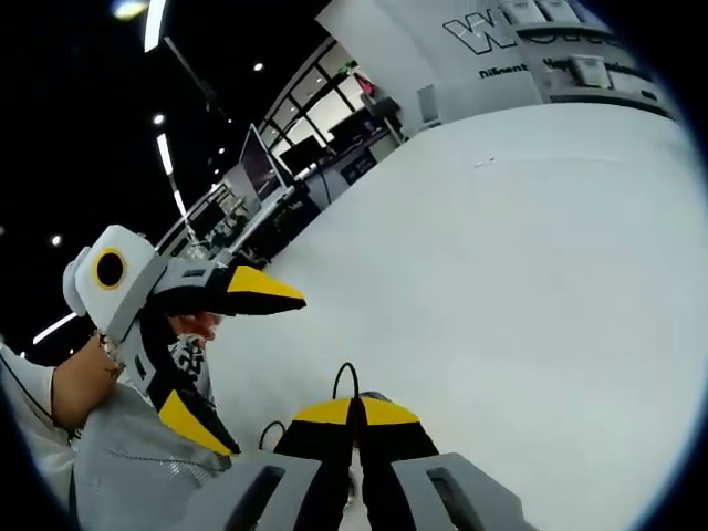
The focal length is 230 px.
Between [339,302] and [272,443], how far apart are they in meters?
0.181

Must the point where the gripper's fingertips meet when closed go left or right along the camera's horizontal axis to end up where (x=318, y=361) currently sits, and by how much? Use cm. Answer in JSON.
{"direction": "left", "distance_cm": 4.4}

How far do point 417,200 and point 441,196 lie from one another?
0.155 feet

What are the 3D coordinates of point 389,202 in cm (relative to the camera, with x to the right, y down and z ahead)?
(6.4, -15.2, 43.3)

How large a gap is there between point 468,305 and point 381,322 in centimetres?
8.5

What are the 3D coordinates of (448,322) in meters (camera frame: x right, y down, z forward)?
(0.075, 0.033, 0.178)

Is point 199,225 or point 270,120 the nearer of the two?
point 199,225

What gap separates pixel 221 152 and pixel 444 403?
482.6 cm

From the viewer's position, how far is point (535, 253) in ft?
0.543

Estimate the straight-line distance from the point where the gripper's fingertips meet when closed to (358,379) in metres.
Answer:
0.066

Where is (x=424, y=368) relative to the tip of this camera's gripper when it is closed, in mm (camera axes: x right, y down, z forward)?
(46, 4, 36)

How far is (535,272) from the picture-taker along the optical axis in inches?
6.09

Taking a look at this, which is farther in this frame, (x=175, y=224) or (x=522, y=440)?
(x=175, y=224)

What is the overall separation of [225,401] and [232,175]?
5326 millimetres

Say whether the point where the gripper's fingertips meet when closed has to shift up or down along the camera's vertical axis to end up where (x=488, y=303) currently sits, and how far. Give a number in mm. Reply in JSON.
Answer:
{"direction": "up", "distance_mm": 44}

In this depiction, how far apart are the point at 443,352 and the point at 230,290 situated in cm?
15.4

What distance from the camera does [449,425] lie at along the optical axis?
120mm

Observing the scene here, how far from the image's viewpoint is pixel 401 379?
0.166 m

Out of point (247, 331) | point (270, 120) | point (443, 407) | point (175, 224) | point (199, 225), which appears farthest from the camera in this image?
point (175, 224)

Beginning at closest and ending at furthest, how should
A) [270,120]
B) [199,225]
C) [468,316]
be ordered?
[468,316] < [199,225] < [270,120]

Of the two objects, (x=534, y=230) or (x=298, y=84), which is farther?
(x=298, y=84)

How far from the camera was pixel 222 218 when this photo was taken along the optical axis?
2.833 metres

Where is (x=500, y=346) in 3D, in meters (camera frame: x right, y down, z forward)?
(0.101, 0.046, 0.137)

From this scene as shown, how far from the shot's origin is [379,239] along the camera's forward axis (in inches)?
13.59

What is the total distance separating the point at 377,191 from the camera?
20.78 inches

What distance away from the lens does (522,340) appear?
5.07 inches

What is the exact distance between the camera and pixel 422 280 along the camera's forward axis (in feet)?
0.762
